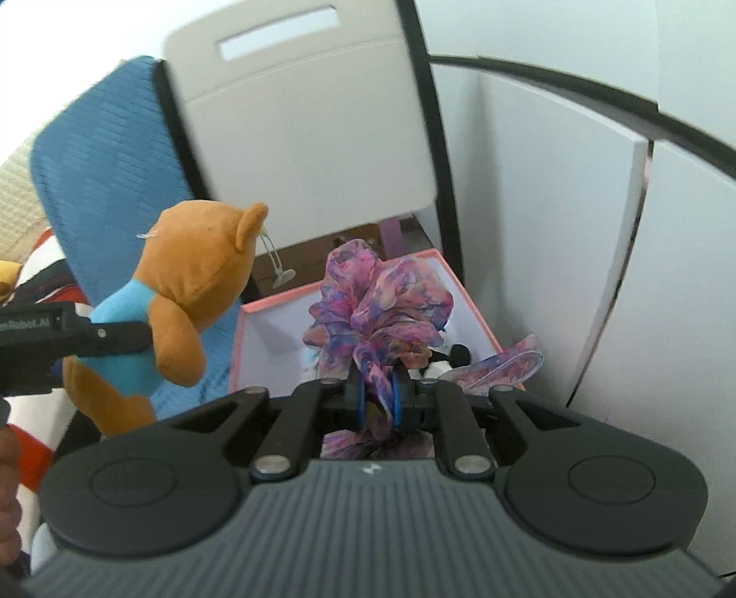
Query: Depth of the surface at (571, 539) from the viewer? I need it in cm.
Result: 3.2
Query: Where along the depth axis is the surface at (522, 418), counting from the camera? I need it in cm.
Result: 6.9
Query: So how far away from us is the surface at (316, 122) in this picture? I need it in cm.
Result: 35.9
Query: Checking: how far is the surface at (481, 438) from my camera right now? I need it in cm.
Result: 6.3
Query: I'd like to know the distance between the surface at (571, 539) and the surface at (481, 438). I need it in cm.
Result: 3.2
